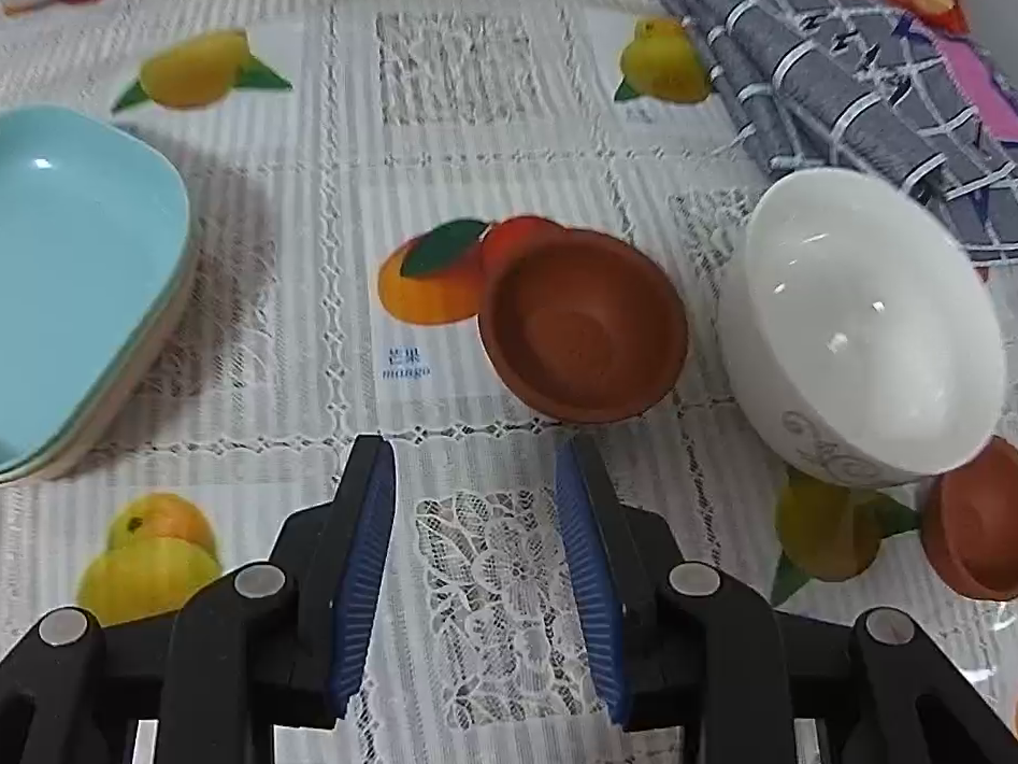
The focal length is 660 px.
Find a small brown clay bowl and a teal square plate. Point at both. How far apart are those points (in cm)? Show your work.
Small brown clay bowl: pixel (583, 324), depth ≈ 24.1 cm
Teal square plate: pixel (3, 285), depth ≈ 21.5 cm
Difference in the image plane ≈ 22.7 cm
Depth difference = 24.1 - 21.5 = 2.6 cm
Straight-line distance = √(difference in the image plane² + depth difference²) = √(22.7² + 2.6²) = 22.8 cm
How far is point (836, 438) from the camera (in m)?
0.17
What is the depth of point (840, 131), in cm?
25.4
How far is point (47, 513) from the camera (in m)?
0.19
